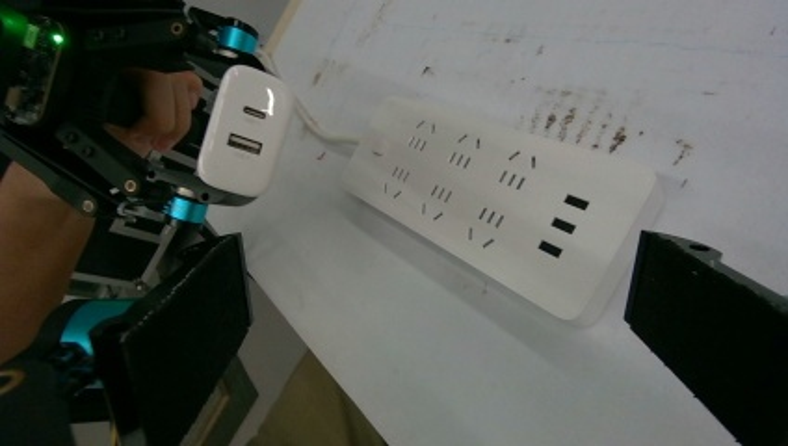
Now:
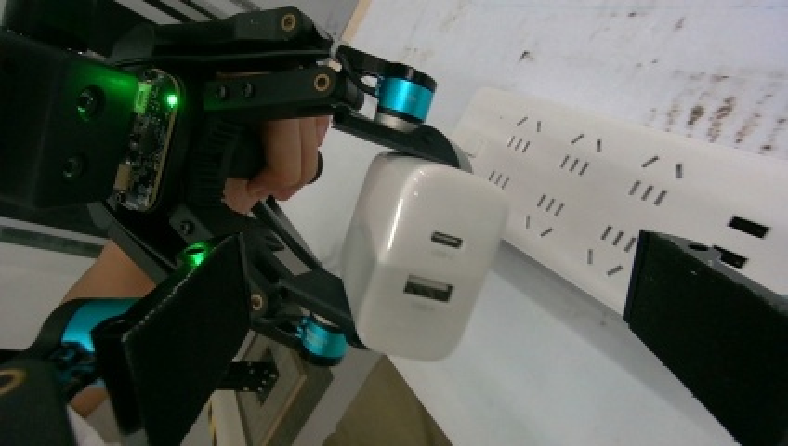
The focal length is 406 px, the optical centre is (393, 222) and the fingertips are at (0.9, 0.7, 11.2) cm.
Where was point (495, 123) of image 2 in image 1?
[399, 126]
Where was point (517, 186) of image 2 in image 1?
[415, 179]
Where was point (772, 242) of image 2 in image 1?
[590, 212]
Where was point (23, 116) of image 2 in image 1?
out of view
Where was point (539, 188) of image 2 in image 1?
[433, 180]
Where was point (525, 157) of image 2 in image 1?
[422, 154]
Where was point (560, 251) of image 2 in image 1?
[448, 231]
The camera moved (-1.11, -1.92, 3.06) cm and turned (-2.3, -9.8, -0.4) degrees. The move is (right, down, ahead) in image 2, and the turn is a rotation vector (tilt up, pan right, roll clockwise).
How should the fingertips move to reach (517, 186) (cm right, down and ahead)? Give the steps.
In image 1: (415, 179)
Lens distortion: small
Without the rotation = (415, 179) rotated by (2.3, 9.8, 0.4) degrees = (487, 162)
Disparity in x = 487 - 517 = -30 px
Pixels from centre = 487 - 393 = 94 px
Depth = (focal length * move right - pixels from centre * move ahead) / disparity = (406 * (-1.11) - 94 * 3.06) / (-30) = (-450.66 - 287.64) / (-30) = -738.3 / (-30) = 24.6 cm
Right of the camera = (x - centre x) * depth / focal length = (517 - 393) * 24.6 / 406 = 7.5 cm
Down from the camera = (y - centre y) * depth / focal length = (186 - 222) * 24.6 / 406 = -2.2 cm
Offset = (right, down, depth) - fingertips = (7.5, -2.2, 24.6) - (0.9, 0.7, 11.2) = (6.6, -2.9, 13.4) cm
If I closed now, would that point be between the fingertips? no
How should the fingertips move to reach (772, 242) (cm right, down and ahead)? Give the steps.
In image 1: (590, 212)
Lens distortion: small
Without the rotation = (590, 212) rotated by (2.3, 9.8, 0.4) degrees = (685, 195)
Disparity in x = 685 - 772 = -87 px
Pixels from centre = 685 - 393 = 292 px
Depth = (focal length * move right - pixels from centre * move ahead) / disparity = (406 * (-1.11) - 292 * 3.06) / (-87) = (-450.66 - 893.52) / (-87) = -1344.18 / (-87) = 15.5 cm
Right of the camera = (x - centre x) * depth / focal length = (772 - 393) * 15.5 / 406 = 14.5 cm
Down from the camera = (y - centre y) * depth / focal length = (242 - 222) * 15.5 / 406 = 0.8 cm
Offset = (right, down, depth) - fingertips = (14.5, 0.8, 15.5) - (0.9, 0.7, 11.2) = (13.6, 0.1, 4.3) cm
If I closed now, would that point be between the fingertips? no
